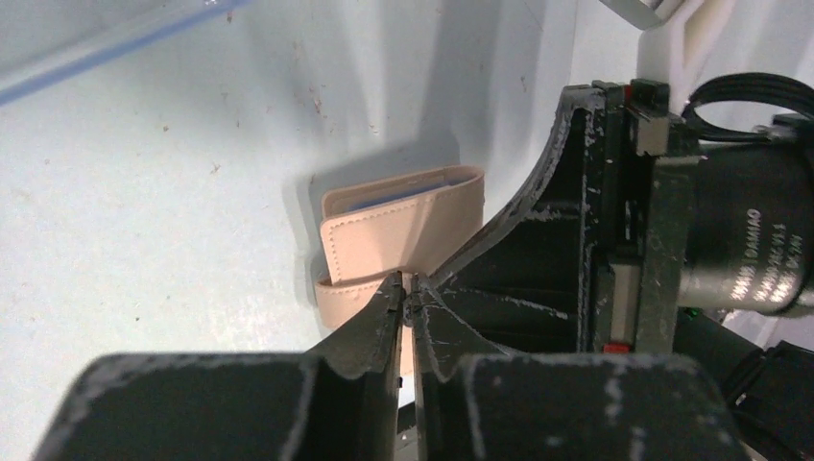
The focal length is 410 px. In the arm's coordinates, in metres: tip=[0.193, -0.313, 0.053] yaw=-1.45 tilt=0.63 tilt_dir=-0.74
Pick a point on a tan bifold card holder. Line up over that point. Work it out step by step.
Tan bifold card holder: pixel (399, 221)
Going straight down, the gripper lands at: (367, 243)
Error right in the picture ≈ 0.015 m
Error up in the picture ≈ 0.007 m
Picture right, in the arm's axes = (cos(yaw), sin(yaw)) = (cos(-1.45), sin(-1.45)) = (0.121, -0.993)
Picture up, in the arm's axes = (-sin(yaw), cos(yaw)) = (0.993, 0.121)
Move = error right · picture right + error up · picture up = 0.015 · (0.121, -0.993) + 0.007 · (0.993, 0.121) = (0.009, -0.014) m
New position = tip + move = (0.193, -0.313) + (0.009, -0.014) = (0.202, -0.327) m
Length of the move = √(0.009² + (-0.014)²) = 0.017 m
Lined up before moving (within 0.02 m)? 0.017 < 0.02, so yes
